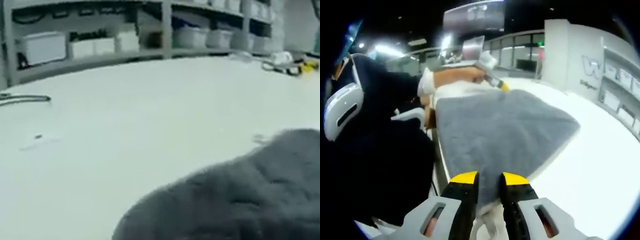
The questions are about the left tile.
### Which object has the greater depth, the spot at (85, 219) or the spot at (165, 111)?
the spot at (165, 111)

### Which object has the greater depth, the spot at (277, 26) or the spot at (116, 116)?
the spot at (277, 26)

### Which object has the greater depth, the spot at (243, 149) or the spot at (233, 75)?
the spot at (233, 75)

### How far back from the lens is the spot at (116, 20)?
274.8 cm

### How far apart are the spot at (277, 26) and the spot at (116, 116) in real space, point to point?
508.8 cm

